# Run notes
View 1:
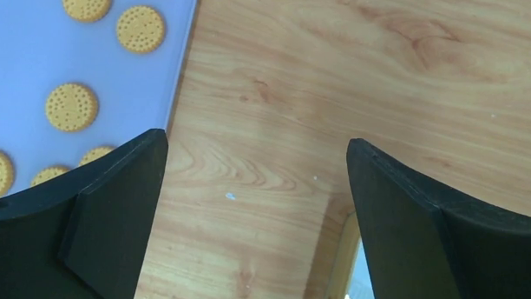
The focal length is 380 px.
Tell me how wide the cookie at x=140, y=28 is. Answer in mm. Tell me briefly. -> Approximately 51mm.
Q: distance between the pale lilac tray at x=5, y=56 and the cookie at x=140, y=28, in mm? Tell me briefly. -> Approximately 146mm.
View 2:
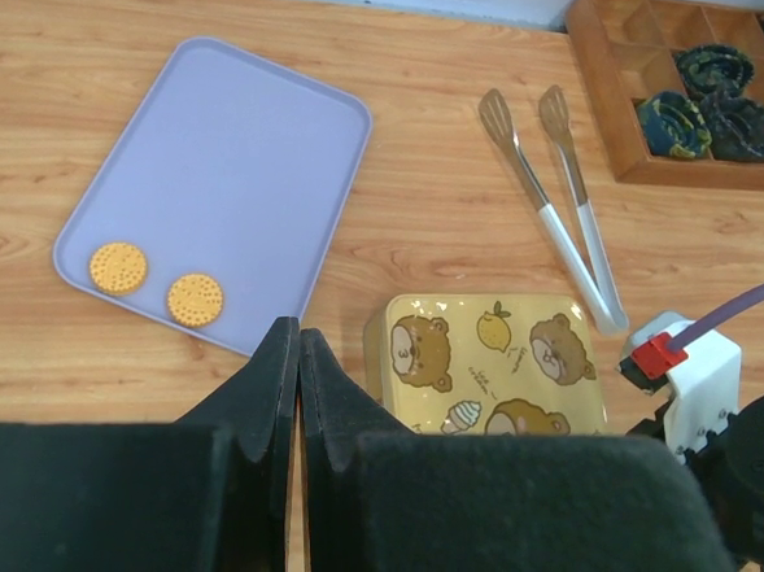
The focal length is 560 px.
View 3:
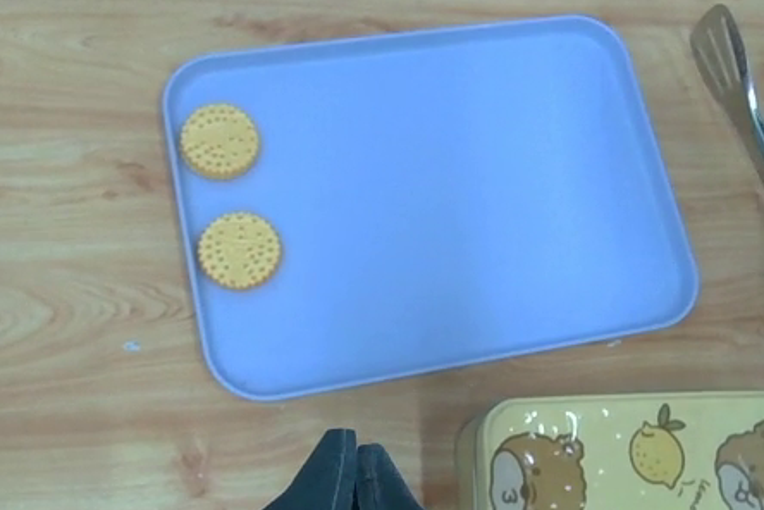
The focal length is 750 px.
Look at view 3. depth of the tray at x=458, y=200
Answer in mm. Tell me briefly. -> About 467mm from the camera.
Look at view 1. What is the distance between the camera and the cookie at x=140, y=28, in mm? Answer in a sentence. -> It's 378mm away.
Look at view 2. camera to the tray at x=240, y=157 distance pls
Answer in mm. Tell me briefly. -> 553mm.
